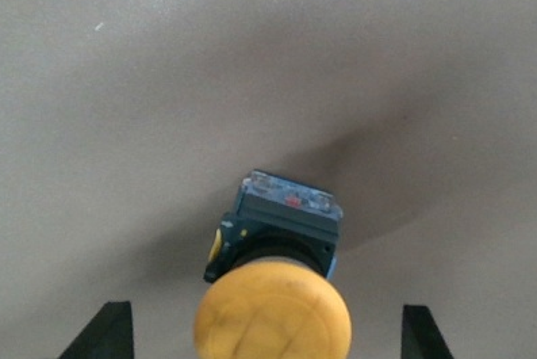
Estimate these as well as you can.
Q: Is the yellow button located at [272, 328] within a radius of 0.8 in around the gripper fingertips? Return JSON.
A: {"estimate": false}
